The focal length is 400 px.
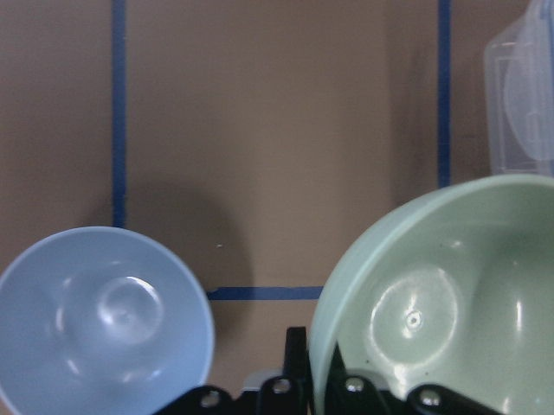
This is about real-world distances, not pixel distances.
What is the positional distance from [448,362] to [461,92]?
0.706 feet

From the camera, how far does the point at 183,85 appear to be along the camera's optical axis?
0.975 ft

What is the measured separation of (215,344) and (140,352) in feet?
0.177

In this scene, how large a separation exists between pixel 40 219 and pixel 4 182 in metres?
0.036

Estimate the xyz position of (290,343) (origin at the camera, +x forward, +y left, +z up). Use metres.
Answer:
(0.143, -0.004, -0.049)

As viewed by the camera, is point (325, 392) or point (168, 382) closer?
point (325, 392)

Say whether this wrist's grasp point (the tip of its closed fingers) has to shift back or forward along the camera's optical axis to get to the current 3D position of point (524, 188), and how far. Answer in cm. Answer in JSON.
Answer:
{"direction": "back", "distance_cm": 2.3}

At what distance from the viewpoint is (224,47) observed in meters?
0.298

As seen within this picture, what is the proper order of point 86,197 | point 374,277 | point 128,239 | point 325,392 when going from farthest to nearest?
1. point 86,197
2. point 128,239
3. point 374,277
4. point 325,392

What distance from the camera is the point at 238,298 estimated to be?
0.304 m

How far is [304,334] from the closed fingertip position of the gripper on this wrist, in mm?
14

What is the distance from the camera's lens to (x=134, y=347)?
28.9 centimetres

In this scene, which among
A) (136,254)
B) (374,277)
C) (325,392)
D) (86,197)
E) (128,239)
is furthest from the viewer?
(86,197)

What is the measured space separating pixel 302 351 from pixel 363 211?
186 mm

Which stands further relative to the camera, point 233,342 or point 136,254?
point 233,342

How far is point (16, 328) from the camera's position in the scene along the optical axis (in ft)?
0.836

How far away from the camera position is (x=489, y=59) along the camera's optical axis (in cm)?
31.0

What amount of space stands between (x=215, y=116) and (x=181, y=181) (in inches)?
2.16

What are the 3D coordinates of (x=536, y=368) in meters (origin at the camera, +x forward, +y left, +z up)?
(0.168, -0.108, -0.068)

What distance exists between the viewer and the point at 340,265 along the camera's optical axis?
14.6 centimetres

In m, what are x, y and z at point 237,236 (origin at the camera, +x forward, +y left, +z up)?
(0.302, 0.031, -0.022)

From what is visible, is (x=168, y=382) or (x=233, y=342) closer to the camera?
(x=168, y=382)

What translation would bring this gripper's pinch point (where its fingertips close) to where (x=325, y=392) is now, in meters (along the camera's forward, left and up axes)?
(-0.038, -0.003, 0.001)

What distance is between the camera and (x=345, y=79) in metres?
0.304

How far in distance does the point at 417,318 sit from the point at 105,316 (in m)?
0.219

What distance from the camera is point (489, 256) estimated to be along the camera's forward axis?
168 millimetres

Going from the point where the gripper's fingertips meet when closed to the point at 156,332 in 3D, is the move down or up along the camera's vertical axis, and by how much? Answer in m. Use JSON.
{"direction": "down", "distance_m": 0.032}
